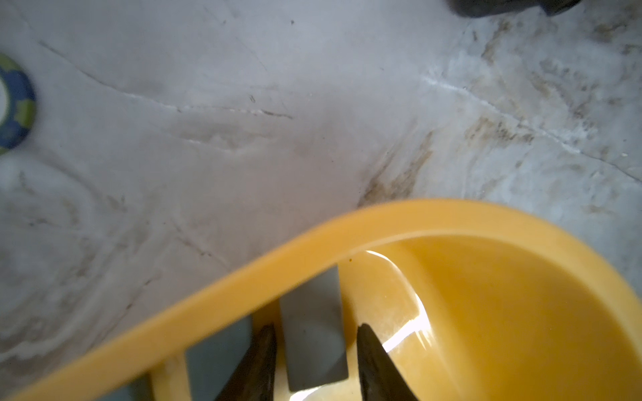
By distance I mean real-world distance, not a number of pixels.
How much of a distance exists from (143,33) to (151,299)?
100 millimetres

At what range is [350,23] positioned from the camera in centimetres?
9.7

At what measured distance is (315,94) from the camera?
96mm

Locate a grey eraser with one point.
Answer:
(312, 333)

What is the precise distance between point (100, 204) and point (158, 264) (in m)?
0.03

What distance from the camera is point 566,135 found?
0.11m

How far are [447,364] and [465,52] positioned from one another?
13.3cm

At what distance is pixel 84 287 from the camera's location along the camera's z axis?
91 millimetres

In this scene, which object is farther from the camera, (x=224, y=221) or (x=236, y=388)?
(x=224, y=221)

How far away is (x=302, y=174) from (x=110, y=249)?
0.272ft

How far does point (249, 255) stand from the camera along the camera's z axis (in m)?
0.10

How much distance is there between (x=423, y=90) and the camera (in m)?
0.10

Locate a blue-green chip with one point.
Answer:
(13, 104)

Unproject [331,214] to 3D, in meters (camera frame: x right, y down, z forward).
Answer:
(0.006, 0.003, 0.099)

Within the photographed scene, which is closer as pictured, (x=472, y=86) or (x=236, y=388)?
(x=236, y=388)

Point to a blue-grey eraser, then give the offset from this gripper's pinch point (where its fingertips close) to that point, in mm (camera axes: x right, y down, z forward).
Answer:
(215,350), offset (-39, 0, -10)

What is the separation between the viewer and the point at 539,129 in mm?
107

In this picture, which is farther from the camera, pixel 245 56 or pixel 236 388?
pixel 245 56

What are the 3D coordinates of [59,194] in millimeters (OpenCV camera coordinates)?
(-101, -5, 88)

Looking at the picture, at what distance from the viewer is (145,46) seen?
89 millimetres
